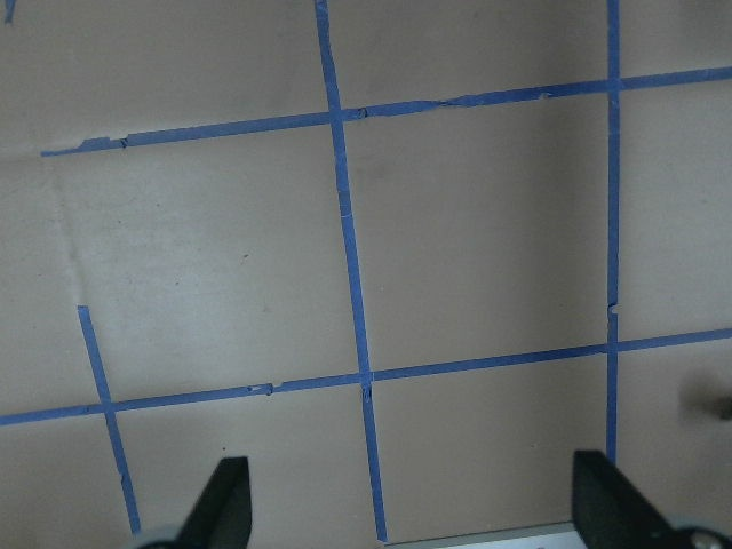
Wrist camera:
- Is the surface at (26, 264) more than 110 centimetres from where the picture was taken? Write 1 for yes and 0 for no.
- 0
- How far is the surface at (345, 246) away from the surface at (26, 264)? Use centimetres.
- 28.4 centimetres
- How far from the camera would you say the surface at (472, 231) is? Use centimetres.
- 47.9 centimetres
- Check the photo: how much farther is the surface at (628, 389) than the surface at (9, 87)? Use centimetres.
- 9.0 centimetres
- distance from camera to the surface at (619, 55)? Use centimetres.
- 44.6 centimetres
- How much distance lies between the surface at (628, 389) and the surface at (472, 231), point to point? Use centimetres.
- 22.8 centimetres
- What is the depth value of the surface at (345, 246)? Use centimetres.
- 47.8 centimetres
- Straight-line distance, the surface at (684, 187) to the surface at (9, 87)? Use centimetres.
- 58.5 centimetres
